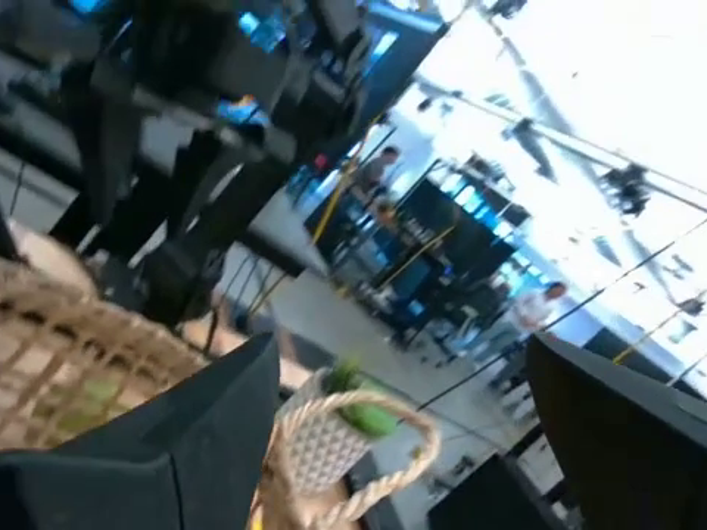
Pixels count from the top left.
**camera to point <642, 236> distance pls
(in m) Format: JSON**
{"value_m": 4.362}

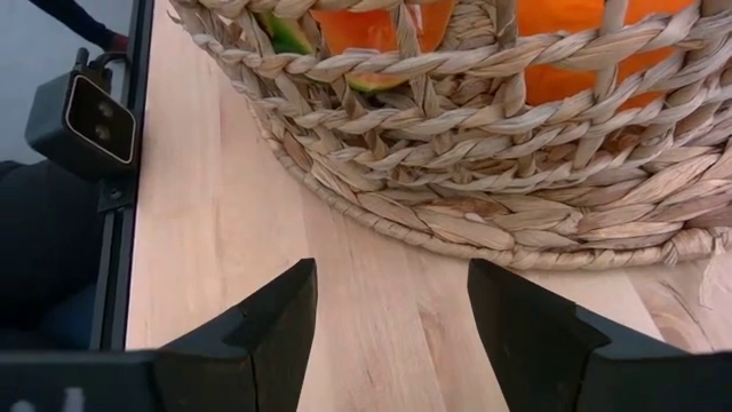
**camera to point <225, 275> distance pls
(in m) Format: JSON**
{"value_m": 0.192}

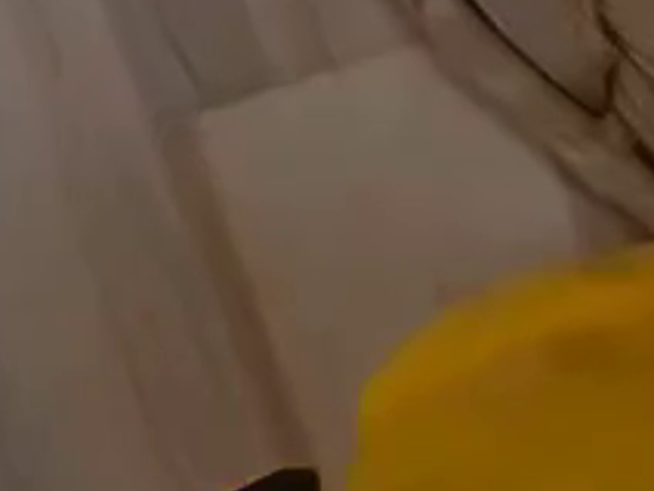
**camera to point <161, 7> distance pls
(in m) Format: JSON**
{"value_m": 0.131}

